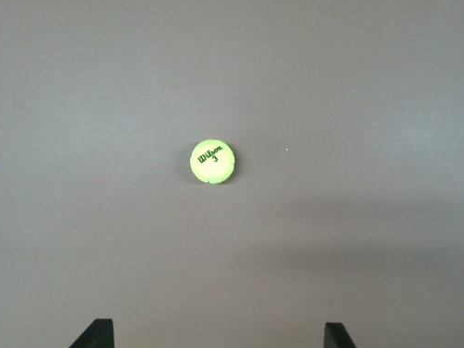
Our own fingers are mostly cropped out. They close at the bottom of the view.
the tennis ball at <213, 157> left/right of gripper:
Left
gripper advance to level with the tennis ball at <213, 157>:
382 mm
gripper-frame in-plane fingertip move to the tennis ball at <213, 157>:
Left: 33 mm / up: 103 mm
